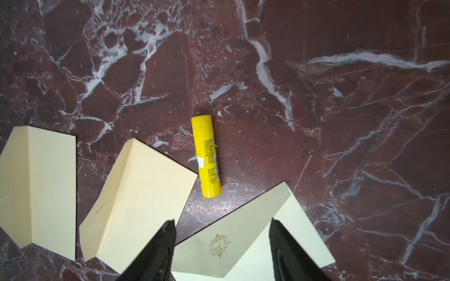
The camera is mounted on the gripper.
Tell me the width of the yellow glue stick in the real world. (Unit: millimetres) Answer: 25
